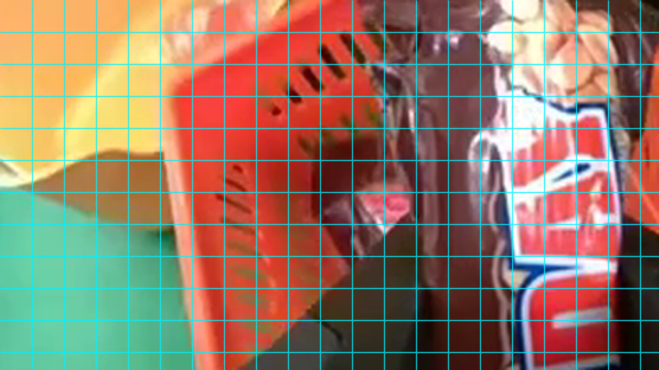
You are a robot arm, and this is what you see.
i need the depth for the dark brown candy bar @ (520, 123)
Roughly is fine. 3 inches
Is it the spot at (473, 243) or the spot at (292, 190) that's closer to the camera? the spot at (473, 243)
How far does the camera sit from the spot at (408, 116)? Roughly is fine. 3 inches
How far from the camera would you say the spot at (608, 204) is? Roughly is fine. 3 inches
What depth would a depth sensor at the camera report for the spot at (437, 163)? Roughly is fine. 3 inches
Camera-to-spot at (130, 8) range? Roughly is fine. 12 inches
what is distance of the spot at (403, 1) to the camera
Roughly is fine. 4 inches
